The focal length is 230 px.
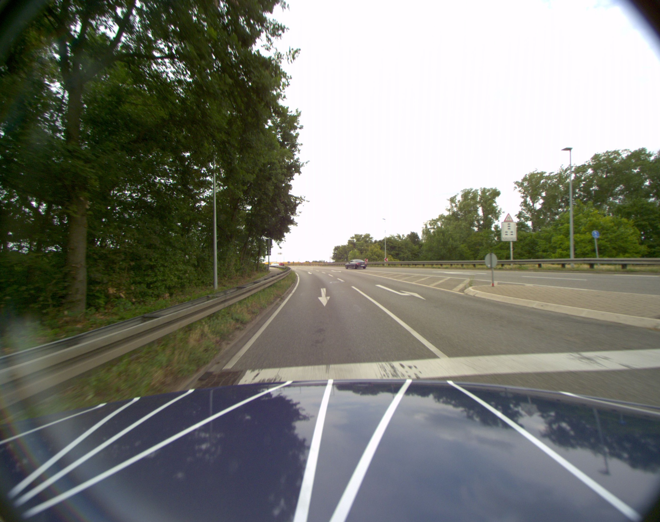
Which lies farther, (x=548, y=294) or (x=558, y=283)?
(x=558, y=283)

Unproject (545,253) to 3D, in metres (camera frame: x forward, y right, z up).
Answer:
(49.41, 45.64, 2.15)

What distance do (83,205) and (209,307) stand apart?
4.02 meters

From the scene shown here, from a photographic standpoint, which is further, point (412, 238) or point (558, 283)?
point (412, 238)

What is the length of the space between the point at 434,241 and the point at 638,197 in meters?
38.9

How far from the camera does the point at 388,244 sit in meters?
62.1

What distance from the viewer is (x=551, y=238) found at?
5179 cm

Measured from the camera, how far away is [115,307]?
6.83m

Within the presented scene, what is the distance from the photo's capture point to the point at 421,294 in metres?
9.53

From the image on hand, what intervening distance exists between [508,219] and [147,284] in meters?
24.3

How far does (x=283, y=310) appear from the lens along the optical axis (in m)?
8.00

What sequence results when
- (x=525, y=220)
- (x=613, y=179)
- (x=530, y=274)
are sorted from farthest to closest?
(x=525, y=220), (x=613, y=179), (x=530, y=274)

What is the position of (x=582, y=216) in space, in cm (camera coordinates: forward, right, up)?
(4419, 4789, 900)

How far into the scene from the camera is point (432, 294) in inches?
373

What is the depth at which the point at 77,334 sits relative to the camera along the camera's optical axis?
197 inches

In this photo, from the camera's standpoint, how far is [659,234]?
148 ft

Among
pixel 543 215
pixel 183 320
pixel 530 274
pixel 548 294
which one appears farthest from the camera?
pixel 543 215

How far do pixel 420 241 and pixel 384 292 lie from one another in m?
73.0

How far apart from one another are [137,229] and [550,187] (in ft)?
275

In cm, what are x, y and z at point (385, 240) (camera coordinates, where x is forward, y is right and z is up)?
(6234, 1450, 619)

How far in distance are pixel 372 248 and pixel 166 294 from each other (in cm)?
4619

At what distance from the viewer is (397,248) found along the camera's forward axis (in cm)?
6062

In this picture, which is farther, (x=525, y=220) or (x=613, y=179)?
(x=525, y=220)
